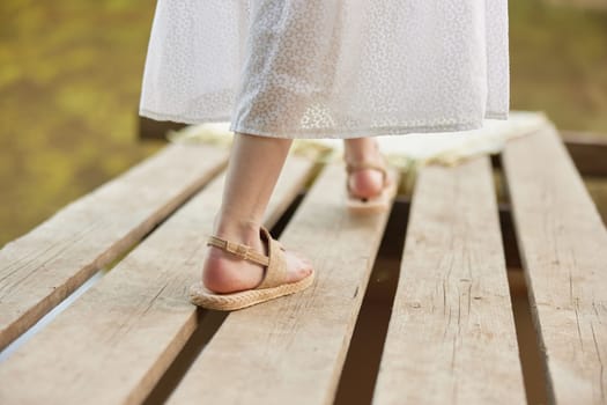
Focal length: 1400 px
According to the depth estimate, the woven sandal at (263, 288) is 2.02 metres from the camera.
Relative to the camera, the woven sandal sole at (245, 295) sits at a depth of 1.99 metres.
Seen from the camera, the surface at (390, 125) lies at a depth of 2.01 metres.
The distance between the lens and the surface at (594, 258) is 2.30 metres.
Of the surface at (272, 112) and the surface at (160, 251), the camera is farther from the surface at (160, 251).
